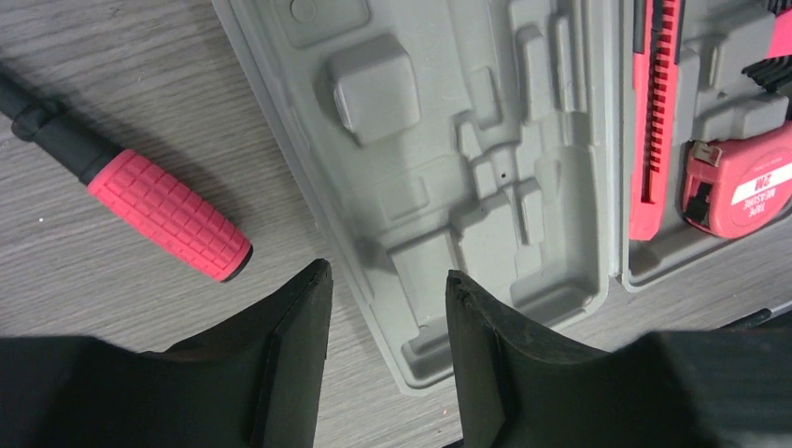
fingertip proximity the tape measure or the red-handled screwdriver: red-handled screwdriver
